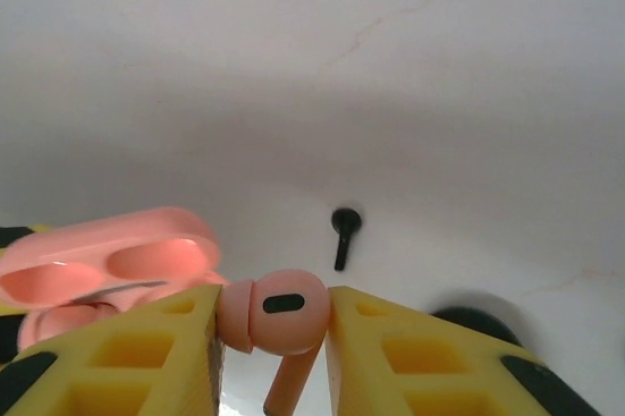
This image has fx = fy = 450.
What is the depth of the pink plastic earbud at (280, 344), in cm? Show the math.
True size: about 1.7 cm
Opposite edges: (228, 344), (321, 344)
Size in the image = 321 - 228 = 93 px
Distance from the camera = focal length * true size / size in the image = 450 * 1.7 / 93 = 8.2 cm
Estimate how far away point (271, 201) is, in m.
0.261
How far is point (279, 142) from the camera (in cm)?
27.0
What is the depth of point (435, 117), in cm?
23.6
